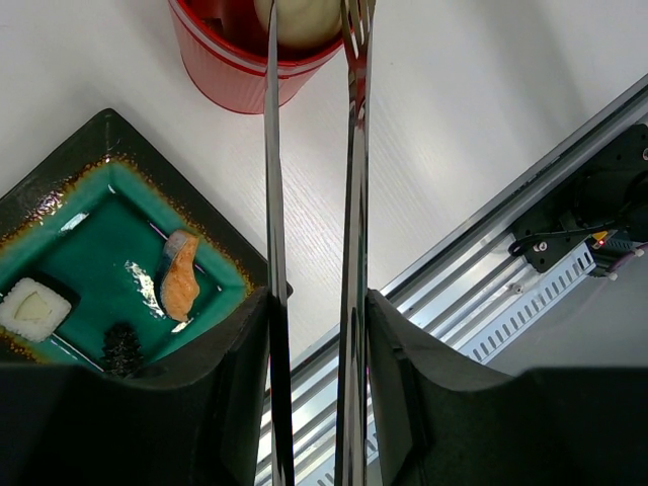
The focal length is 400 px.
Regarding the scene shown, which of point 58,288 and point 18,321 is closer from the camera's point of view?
point 18,321

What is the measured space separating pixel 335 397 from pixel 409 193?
0.218 meters

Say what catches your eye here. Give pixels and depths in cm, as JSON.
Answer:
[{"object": "white cube", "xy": [33, 309], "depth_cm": 28.6}, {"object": "lunch box", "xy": [218, 71], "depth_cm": 22.5}, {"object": "dark plate", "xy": [101, 127], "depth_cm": 28.6}]

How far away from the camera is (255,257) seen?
335mm

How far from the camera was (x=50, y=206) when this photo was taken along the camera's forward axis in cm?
29.1

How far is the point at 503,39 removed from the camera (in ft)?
1.257

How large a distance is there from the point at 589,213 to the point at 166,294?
421mm

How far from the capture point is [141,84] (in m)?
0.308

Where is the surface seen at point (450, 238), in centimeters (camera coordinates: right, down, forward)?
(12.9, -0.9, 40.8)

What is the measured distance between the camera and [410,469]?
3.06 inches

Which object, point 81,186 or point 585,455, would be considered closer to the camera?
point 585,455

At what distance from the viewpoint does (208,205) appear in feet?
1.037

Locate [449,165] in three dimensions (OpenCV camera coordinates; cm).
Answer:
(12.3, -8.1, 39.1)

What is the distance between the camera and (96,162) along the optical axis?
294 millimetres

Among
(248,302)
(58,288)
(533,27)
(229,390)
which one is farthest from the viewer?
(533,27)

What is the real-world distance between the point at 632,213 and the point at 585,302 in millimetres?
164

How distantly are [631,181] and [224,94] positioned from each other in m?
0.374

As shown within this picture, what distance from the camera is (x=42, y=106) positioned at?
0.293 metres
